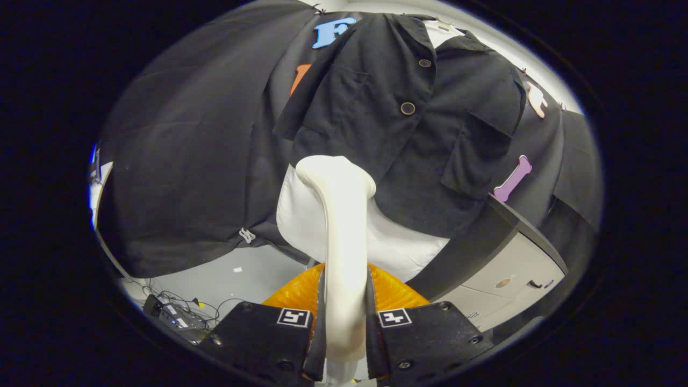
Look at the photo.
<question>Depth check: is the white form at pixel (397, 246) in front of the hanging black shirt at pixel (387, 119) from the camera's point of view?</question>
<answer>No</answer>
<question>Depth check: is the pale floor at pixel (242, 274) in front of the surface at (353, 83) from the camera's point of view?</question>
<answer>No</answer>
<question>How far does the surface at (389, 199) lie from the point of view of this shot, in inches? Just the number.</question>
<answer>10.8</answer>
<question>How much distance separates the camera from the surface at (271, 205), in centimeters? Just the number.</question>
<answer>129.1</answer>
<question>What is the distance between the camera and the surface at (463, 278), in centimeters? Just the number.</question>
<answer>22.2</answer>
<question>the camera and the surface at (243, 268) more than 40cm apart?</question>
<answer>Yes</answer>
